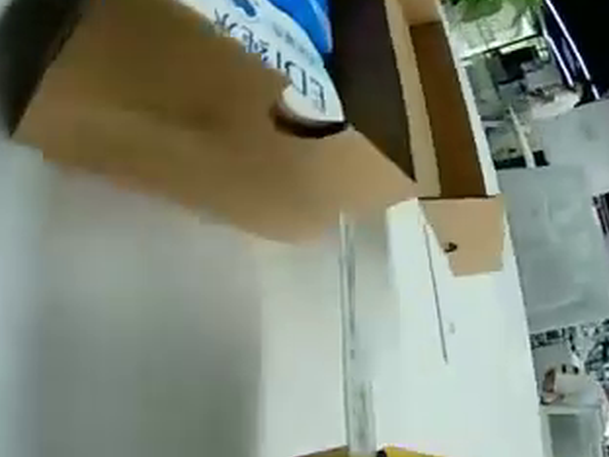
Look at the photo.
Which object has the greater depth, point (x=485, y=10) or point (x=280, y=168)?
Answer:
point (x=485, y=10)
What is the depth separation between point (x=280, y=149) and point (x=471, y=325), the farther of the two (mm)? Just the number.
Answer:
336
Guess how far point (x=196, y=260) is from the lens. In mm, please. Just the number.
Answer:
190
